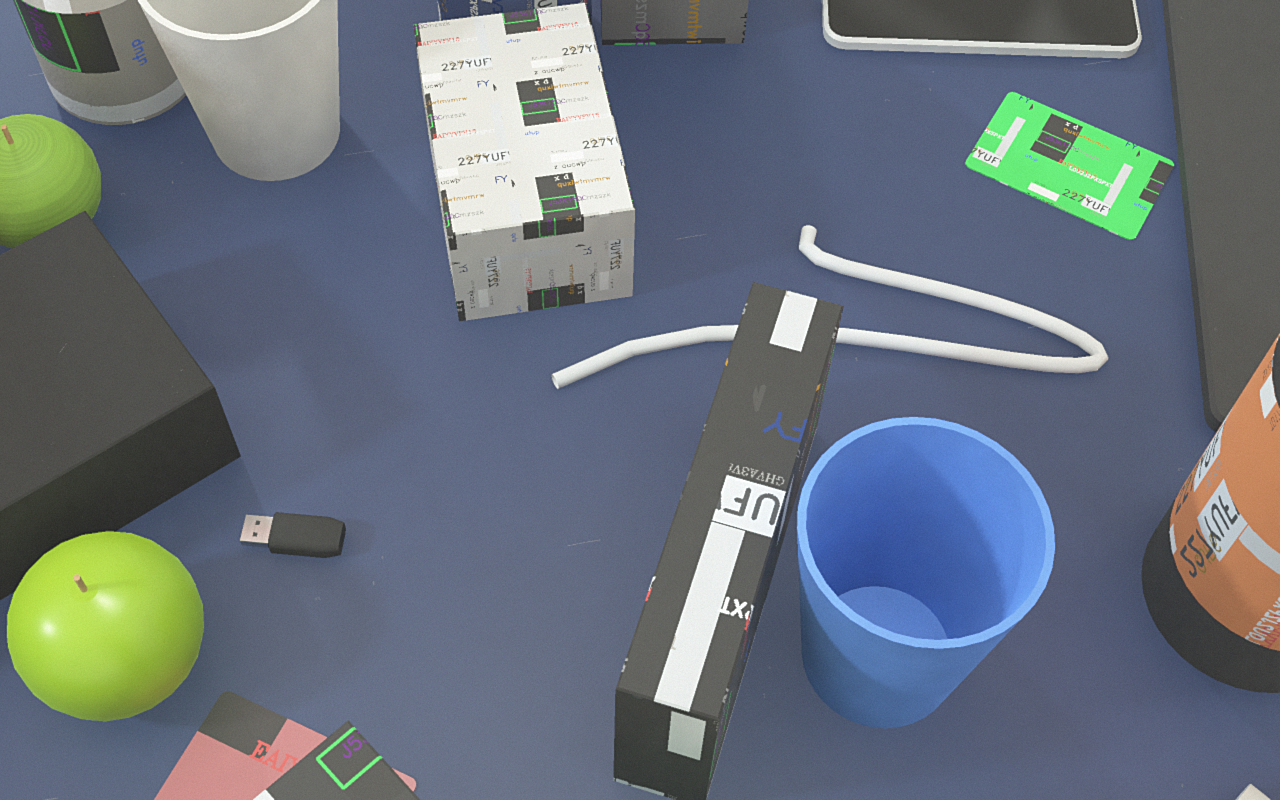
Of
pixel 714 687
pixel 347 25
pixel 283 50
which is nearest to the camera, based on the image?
pixel 714 687

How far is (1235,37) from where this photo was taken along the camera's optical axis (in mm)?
823

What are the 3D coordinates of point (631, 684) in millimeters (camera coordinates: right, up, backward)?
(-3, -94, -555)

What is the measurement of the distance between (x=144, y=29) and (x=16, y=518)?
239mm

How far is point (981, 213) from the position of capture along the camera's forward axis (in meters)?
0.779

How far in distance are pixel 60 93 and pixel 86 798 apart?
1.098ft

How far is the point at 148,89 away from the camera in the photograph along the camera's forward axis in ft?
2.543

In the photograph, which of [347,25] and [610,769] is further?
[347,25]

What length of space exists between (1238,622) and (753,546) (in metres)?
0.190

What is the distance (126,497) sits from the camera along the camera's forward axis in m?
0.672

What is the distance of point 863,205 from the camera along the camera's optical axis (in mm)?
780

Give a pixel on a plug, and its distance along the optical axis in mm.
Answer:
[295,534], 675 mm

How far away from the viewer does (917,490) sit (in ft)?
2.038

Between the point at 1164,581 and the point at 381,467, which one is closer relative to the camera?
the point at 1164,581

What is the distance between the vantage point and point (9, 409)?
0.648 metres

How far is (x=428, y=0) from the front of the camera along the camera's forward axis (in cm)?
84.1

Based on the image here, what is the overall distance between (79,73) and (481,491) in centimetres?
27.0

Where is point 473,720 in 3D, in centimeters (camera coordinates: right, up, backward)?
(-6.4, -12.4, -64.8)
